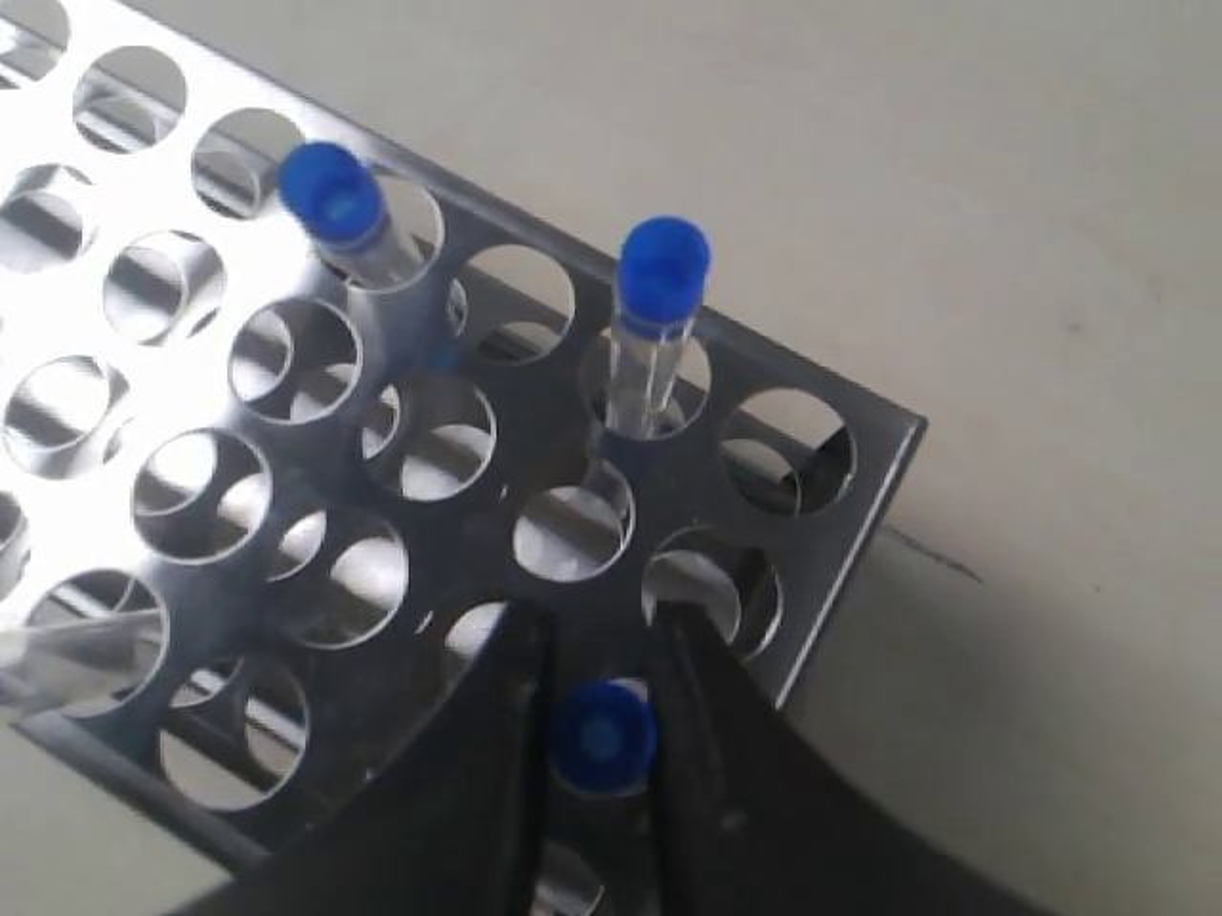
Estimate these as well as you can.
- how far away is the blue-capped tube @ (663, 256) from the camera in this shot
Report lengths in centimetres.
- 12 centimetres
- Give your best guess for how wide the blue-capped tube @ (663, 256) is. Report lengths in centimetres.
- 1 centimetre
